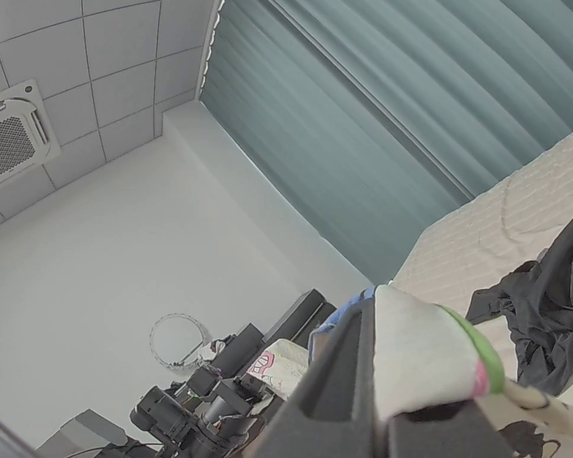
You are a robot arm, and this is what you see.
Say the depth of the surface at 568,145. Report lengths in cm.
~87.3 cm
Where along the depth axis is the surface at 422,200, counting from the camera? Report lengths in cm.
~205.8 cm
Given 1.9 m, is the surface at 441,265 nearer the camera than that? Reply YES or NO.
YES
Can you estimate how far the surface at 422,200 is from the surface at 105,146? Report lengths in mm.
~3045 mm
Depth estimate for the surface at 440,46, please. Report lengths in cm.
~130.6 cm
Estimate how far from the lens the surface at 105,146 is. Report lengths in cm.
~300.4 cm
